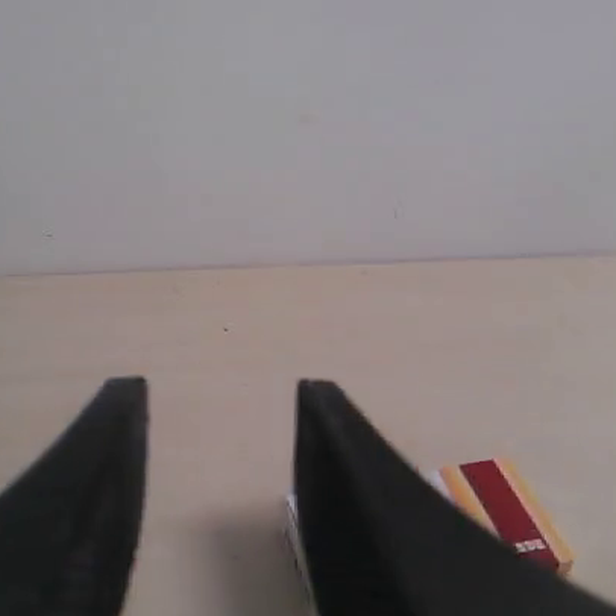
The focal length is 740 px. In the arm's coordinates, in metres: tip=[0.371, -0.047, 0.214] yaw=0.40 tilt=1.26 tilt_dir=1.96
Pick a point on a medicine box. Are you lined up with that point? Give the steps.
Medicine box: at (507, 507)
Where the gripper would land, going straight down: below the picture
Error right in the picture ≈ 0.151 m
Error up in the picture ≈ 0.132 m
Picture right, in the arm's axes = (cos(yaw), sin(yaw)) = (cos(0.40), sin(0.40)) = (0.921, 0.389)
Picture up, in the arm's axes = (-sin(yaw), cos(yaw)) = (-0.389, 0.921)
Move = error right × picture right + error up × picture up = 0.151 × (0.921, 0.389) + 0.132 × (-0.389, 0.921) = (0.088, 0.180) m
Goal = tip + move = (0.371, -0.047) + (0.088, 0.180) = (0.459, 0.133) m
Length of the move = √(0.088² + 0.180²) = 0.200 m
Lined up (within 0.02 m)? 0.200 ≥ 0.02, so no
